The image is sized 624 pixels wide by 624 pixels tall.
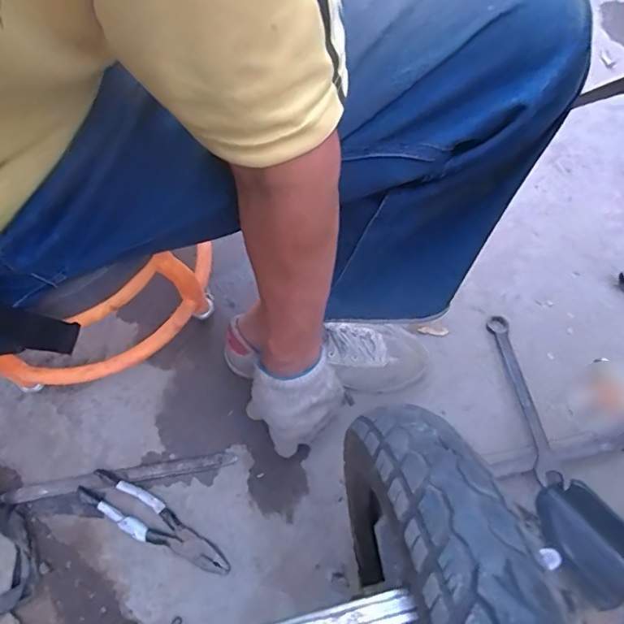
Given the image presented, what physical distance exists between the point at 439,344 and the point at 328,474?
235 mm

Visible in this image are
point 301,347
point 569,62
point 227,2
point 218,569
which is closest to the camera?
point 227,2

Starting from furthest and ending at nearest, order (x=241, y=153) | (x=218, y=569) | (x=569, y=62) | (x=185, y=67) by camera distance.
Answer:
(x=218, y=569)
(x=569, y=62)
(x=241, y=153)
(x=185, y=67)

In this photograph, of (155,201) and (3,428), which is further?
(3,428)

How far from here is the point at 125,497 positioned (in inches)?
24.03

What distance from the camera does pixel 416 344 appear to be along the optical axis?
2.244ft

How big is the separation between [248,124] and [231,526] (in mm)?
486

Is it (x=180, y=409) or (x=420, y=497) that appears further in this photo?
(x=180, y=409)

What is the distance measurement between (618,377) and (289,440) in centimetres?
46.2

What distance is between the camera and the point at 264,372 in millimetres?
524

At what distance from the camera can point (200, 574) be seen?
57.5 cm

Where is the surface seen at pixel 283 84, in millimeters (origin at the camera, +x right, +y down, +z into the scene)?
(-14, -117, 259)

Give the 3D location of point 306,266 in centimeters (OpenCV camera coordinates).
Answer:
(-0.4, -3.4, 37.9)

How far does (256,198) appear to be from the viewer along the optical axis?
1.135ft

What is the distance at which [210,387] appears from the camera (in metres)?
0.671

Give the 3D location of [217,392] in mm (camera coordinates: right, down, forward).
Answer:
(-126, 106, 669)

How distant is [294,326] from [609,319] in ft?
1.710

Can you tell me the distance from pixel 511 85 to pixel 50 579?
0.676 m

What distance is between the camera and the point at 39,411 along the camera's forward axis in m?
0.650

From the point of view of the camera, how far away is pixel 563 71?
0.337m

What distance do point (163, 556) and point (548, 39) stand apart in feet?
2.037

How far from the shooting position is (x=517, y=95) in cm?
33.2

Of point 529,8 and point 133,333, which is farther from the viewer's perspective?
point 133,333
